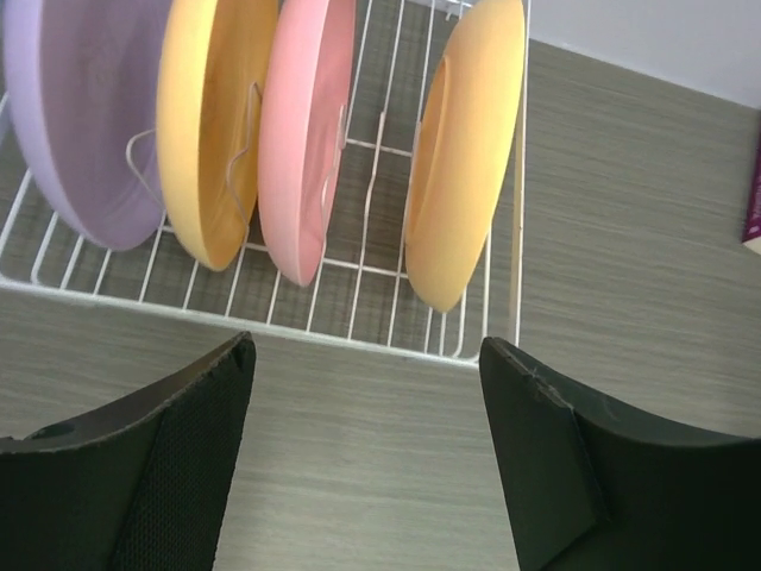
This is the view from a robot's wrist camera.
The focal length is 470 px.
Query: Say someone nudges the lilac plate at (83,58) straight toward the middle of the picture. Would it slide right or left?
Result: right
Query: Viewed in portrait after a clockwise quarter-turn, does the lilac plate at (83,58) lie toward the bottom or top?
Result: top
